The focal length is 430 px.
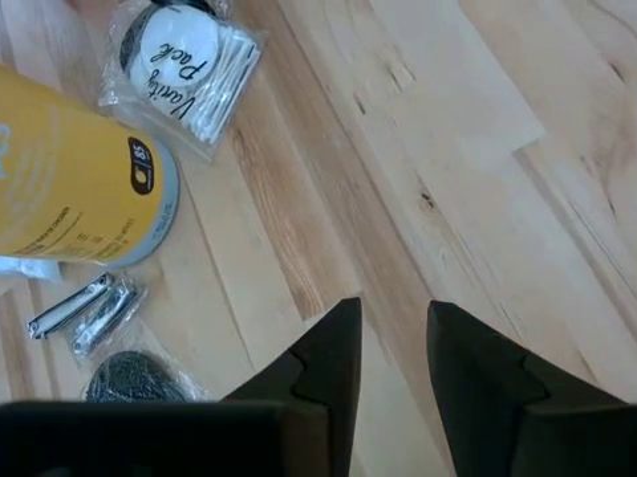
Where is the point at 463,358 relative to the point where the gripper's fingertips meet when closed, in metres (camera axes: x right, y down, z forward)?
(0.007, 0.003, -0.032)

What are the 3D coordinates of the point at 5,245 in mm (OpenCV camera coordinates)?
(-170, 4, 249)

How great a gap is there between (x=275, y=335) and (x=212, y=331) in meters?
0.048

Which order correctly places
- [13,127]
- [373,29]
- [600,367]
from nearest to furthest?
[600,367]
[13,127]
[373,29]

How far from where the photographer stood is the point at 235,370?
0.930ft

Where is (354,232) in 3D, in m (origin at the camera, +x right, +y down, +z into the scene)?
(0.023, -0.004, 0.263)

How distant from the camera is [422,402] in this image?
0.755 feet

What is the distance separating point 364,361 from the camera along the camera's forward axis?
0.813 feet

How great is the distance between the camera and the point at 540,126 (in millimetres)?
226

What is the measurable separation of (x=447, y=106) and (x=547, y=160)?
0.214 ft

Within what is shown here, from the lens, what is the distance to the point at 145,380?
300 millimetres

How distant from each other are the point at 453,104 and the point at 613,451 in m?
0.238

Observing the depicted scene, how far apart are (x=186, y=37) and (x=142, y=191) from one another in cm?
11.3

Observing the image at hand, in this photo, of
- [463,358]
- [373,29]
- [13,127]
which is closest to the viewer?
[463,358]

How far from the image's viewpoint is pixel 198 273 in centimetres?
30.8

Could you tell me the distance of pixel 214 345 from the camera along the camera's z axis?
293 mm

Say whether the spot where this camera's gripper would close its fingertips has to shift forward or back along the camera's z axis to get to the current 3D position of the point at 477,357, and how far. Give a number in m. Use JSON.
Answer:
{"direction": "back", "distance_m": 0.037}

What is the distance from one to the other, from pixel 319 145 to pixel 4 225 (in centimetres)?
17.8

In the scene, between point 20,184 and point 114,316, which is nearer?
point 20,184

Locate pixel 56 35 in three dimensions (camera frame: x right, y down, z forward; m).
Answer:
(-0.244, -0.190, 0.422)

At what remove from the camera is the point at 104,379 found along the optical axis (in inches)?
12.20

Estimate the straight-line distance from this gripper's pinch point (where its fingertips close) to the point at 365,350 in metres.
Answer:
0.148

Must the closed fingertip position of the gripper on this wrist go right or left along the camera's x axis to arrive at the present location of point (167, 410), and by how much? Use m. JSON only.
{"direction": "left", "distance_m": 0.032}

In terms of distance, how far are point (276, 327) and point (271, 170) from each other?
105 mm

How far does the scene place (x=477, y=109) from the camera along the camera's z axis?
24.2 centimetres

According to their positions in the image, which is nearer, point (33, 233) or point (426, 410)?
point (426, 410)
